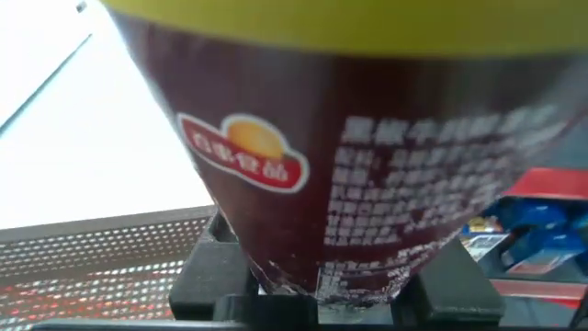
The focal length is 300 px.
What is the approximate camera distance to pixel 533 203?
452mm

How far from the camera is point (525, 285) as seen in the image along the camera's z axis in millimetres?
679

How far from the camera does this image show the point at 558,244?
1.697ft

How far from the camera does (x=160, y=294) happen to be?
0.40 metres
